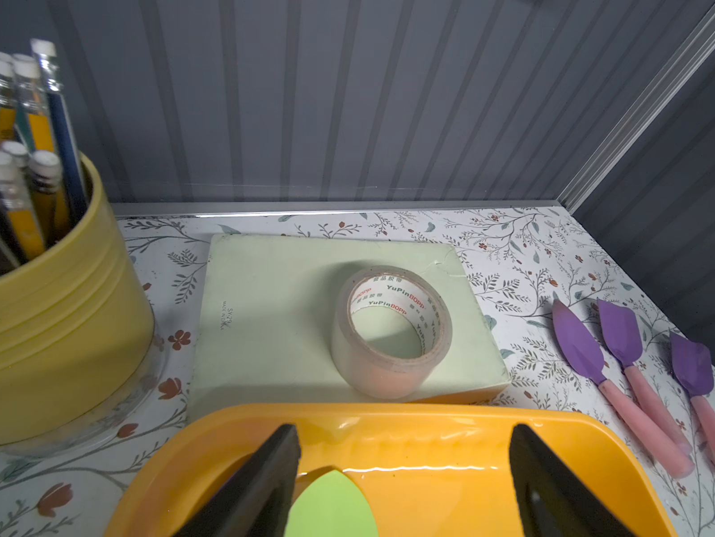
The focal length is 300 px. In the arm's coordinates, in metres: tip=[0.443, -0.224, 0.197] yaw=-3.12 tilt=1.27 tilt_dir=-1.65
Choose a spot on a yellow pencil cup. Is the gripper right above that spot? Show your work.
Yellow pencil cup: at (61, 316)
Going straight down, the gripper lands at: (320, 521)
Error right in the image ≈ -0.140 m
Error up in the image ≈ 0.048 m
Image right, in the arm's axes = (cos(yaw), sin(yaw)) = (cos(-3.12), sin(-3.12)) = (-1.000, -0.022)
Image up, in the arm's axes = (-sin(yaw), cos(yaw)) = (0.022, -1.000)
Move = error right × image right + error up × image up = -0.140 × (-1.000, -0.022) + 0.048 × (0.022, -1.000) = (0.141, -0.045) m
New position = tip + move = (0.443, -0.224) + (0.141, -0.045) = (0.584, -0.269) m
Length of the move = √(0.141² + (-0.045)²) = 0.148 m
Lined up (within 0.02 m)? 0.148 ≥ 0.02, so no
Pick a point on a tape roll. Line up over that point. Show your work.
Tape roll: at (383, 375)
Going straight down, the gripper lands at: (320, 521)
Error right in the image ≈ 0.022 m
Error up in the image ≈ 0.073 m
Image right, in the arm's axes = (cos(yaw), sin(yaw)) = (cos(-3.12), sin(-3.12)) = (-1.000, -0.022)
Image up, in the arm's axes = (-sin(yaw), cos(yaw)) = (0.022, -1.000)
Move = error right × image right + error up × image up = 0.022 × (-1.000, -0.022) + 0.073 × (0.022, -1.000) = (-0.020, -0.073) m
New position = tip + move = (0.443, -0.224) + (-0.020, -0.073) = (0.423, -0.297) m
Length of the move = √((-0.020)² + (-0.073)²) = 0.076 m
Lined up before the move (within 0.02 m)? 0.076 ≥ 0.02, so no
